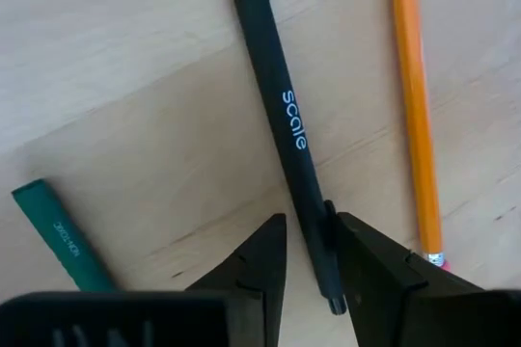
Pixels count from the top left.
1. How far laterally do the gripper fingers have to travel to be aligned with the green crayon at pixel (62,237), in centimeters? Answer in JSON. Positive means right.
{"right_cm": -7.1}
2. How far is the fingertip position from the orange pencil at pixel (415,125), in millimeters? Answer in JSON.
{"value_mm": 53}
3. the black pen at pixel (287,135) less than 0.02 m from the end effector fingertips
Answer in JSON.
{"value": false}
